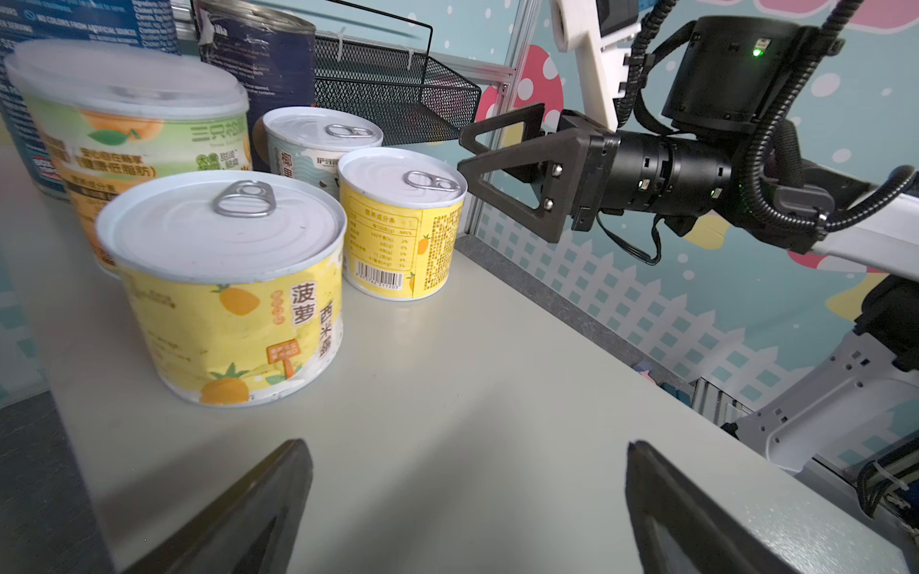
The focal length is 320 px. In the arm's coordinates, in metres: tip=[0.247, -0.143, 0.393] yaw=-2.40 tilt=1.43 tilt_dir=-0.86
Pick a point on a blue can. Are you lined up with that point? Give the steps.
Blue can: at (135, 22)
Where the gripper would land if lowered vertically: (441, 517)
Gap right in the picture ≈ -0.187 m
Gap up in the picture ≈ 0.160 m
Picture right, in the arm's axes = (cos(yaw), sin(yaw)) = (cos(-2.40), sin(-2.40)) = (-0.737, -0.675)
Picture up, in the arm's axes = (-sin(yaw), cos(yaw)) = (0.675, -0.737)
Move = gap right * picture right + gap up * picture up = -0.187 * (-0.737, -0.675) + 0.160 * (0.675, -0.737) = (0.246, 0.008) m
Target = tip + move = (0.247, -0.143) + (0.246, 0.008) = (0.493, -0.135) m
Length of the move = sqrt(0.246^2 + 0.008^2) = 0.246 m
Lined up (within 0.02 m)? 0.246 >= 0.02, so no
